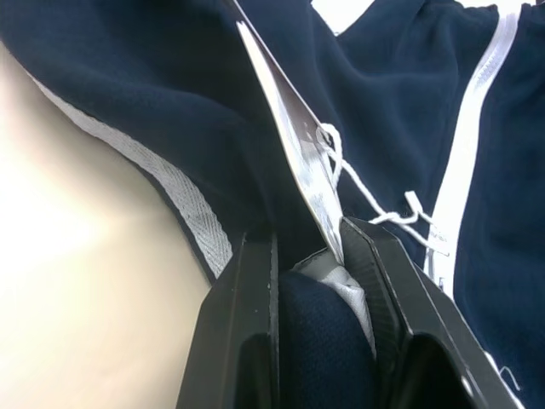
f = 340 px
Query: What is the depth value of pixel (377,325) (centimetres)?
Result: 6.7 centimetres.
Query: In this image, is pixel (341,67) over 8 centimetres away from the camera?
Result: Yes.
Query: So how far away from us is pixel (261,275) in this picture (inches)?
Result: 2.7 inches.
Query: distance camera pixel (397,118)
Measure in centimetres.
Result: 13.7 centimetres.
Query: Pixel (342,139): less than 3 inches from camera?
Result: No.
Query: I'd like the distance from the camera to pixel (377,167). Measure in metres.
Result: 0.124 metres.
